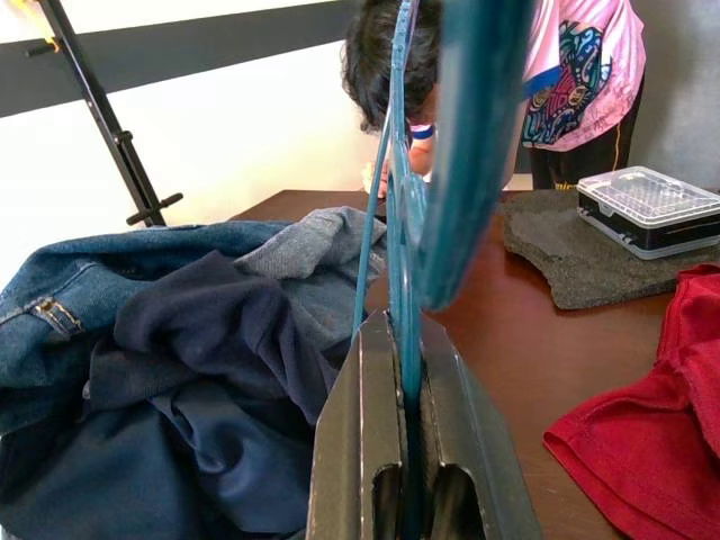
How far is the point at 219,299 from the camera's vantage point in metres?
0.226

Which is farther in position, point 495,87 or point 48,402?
point 48,402

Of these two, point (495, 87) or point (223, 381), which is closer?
point (495, 87)

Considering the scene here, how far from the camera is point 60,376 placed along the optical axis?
21.6 cm

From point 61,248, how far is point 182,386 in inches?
3.70

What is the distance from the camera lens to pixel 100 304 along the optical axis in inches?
8.72

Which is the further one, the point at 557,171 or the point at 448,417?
the point at 557,171

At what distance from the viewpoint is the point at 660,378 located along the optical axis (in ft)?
1.062

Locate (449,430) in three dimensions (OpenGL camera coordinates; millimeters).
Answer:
(13, -25, -68)

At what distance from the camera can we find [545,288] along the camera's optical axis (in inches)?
19.01

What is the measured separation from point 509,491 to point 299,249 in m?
0.230

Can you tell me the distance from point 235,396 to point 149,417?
0.040 metres

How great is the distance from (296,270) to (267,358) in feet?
0.212

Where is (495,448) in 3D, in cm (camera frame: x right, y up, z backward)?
(2.1, -2.8, -6.9)

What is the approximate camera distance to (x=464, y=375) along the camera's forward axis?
0.261 ft

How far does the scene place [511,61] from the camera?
6.0 cm

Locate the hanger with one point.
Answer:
[450, 134]

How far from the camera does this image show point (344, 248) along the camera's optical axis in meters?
0.339
